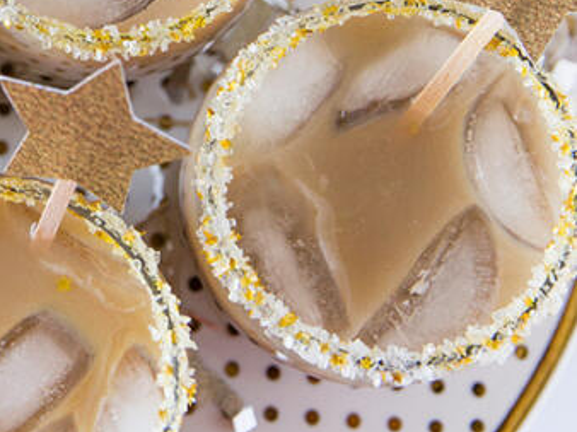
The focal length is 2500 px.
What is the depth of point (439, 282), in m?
0.504
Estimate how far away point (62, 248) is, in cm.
50.5
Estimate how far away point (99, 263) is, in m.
0.503
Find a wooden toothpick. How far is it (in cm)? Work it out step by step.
Position in the image: (451, 69)
Endpoints: (408, 128), (499, 12)
Size in the image = √((499 - 408)² + (128 - 12)²) = 147 px
True size ≈ 2.9 cm
Distance from the camera = focal length × true size / size in the image = 2500 × 2.9 / 147 = 49.3 cm
